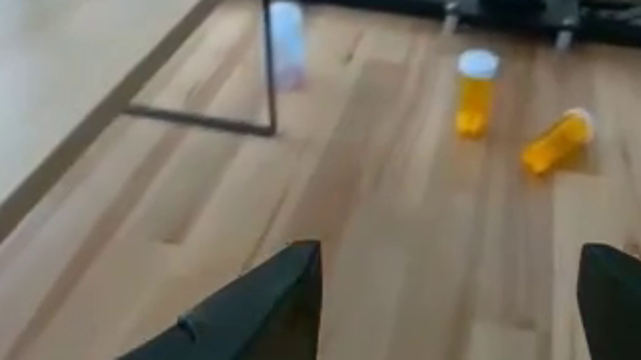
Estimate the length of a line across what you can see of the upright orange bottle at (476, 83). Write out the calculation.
Real span ≈ 6.8 cm
Edges: (474, 138), (478, 50)
Span in pixels = √((478 − 474)² + (138 − 50)²) = 88 px
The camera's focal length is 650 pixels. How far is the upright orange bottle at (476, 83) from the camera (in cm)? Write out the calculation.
Distance = focal length × real span / span in pixels = 650 × 6.8 / 88 = 50.2 cm
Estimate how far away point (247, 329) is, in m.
0.072
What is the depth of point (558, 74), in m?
0.578
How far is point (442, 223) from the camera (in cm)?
42.3
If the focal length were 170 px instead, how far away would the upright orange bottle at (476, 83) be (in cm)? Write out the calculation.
Distance = focal length × real span / span in pixels = 170 × 6.8 / 88 = 13.1 cm
